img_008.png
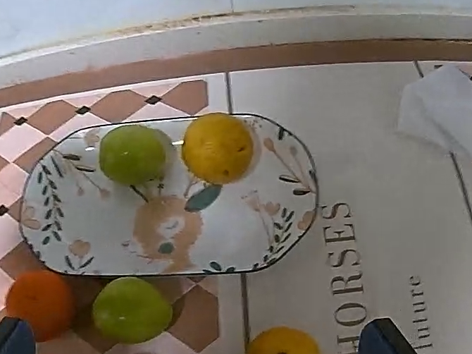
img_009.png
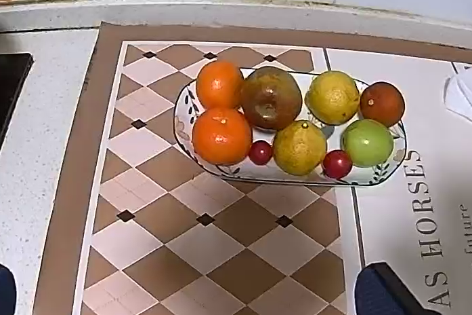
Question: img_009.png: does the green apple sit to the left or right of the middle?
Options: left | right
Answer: right

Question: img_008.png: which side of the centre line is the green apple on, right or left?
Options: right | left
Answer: left

